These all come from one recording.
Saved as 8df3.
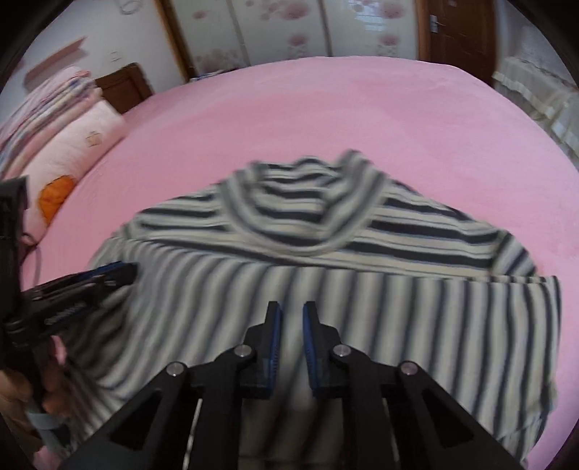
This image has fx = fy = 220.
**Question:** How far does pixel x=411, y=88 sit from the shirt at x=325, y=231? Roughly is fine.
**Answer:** approx. 49 centimetres

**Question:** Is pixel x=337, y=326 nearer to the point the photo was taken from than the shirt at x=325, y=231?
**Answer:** yep

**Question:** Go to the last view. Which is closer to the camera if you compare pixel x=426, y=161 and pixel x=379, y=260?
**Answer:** pixel x=379, y=260

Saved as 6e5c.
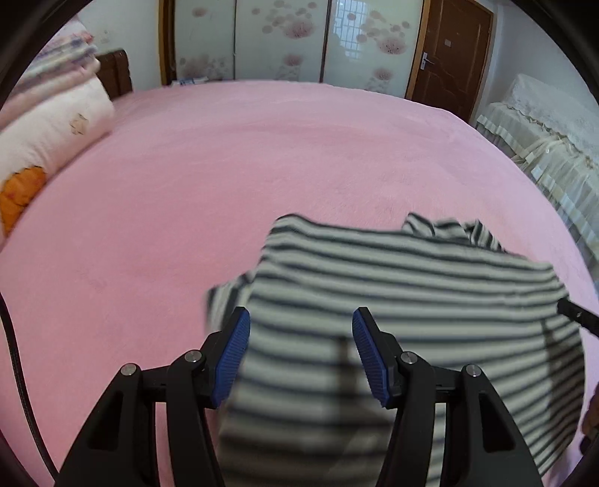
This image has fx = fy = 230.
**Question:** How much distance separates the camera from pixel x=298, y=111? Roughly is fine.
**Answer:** approx. 52 centimetres

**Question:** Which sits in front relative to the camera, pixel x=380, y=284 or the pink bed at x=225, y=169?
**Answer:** pixel x=380, y=284

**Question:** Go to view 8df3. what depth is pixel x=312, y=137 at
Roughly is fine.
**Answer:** approx. 25 centimetres

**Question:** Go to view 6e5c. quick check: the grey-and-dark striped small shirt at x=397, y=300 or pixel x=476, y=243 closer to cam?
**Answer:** the grey-and-dark striped small shirt at x=397, y=300

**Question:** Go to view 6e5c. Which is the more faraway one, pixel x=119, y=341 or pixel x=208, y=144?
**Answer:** pixel x=208, y=144

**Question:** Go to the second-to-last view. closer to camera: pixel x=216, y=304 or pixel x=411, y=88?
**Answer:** pixel x=216, y=304

